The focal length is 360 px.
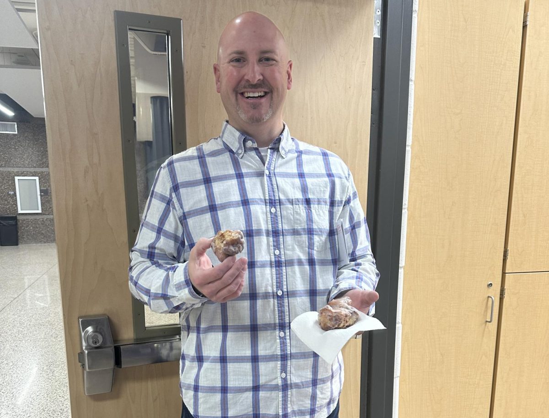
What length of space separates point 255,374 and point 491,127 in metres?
1.49

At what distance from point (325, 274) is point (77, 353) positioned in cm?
92

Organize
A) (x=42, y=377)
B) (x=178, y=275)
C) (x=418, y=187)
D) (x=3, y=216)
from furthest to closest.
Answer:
1. (x=3, y=216)
2. (x=42, y=377)
3. (x=418, y=187)
4. (x=178, y=275)

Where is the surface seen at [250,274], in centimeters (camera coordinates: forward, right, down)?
(101, -7, 19)

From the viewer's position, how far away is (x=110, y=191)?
48.3 inches

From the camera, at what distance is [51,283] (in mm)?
5055

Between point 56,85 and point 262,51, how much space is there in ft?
2.22

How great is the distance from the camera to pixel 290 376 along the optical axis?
101cm

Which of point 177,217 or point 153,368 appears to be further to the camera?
point 153,368

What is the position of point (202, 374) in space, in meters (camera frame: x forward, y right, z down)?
(0.98, -0.20, 0.46)

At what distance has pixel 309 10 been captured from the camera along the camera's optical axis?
4.54ft

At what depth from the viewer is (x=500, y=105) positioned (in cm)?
163

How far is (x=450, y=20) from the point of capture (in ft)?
5.06

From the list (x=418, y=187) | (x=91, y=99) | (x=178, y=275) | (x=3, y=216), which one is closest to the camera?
(x=178, y=275)

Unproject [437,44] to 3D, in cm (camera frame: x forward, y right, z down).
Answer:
(155, 71, -72)

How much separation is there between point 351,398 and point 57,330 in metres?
3.32

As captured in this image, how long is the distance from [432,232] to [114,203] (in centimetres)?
135

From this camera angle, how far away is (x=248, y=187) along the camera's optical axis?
1.06m

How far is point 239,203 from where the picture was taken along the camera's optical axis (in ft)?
3.40

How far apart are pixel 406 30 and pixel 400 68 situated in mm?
155

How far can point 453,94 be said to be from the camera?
1.58 meters

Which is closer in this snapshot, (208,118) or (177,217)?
(177,217)
